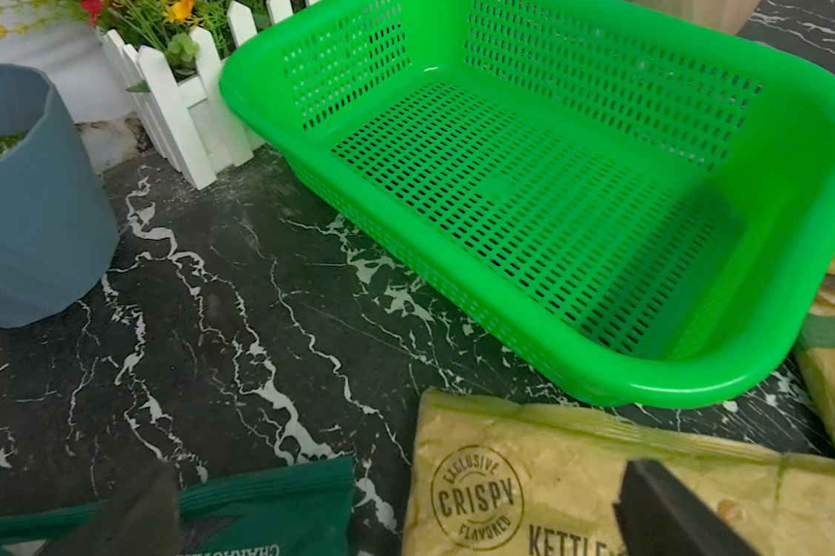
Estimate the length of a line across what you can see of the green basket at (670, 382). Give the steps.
Real size ≈ 37.4 cm
Opposite edges: (268, 30), (817, 288)
Apparent size = √((817 − 268)² + (288 − 30)²) = 607 px
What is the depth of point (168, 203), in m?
0.417
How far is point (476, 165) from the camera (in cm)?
42.0
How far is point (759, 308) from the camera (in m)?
0.220
